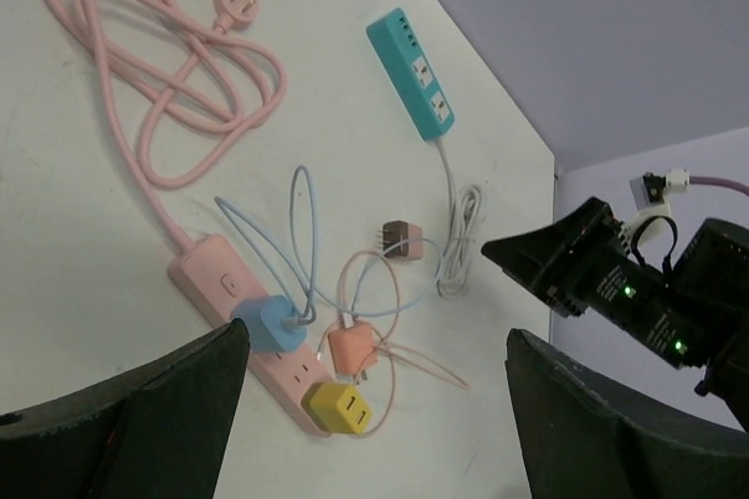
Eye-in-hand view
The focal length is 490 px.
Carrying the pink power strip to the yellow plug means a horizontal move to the right in the frame.
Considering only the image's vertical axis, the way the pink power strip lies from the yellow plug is up.
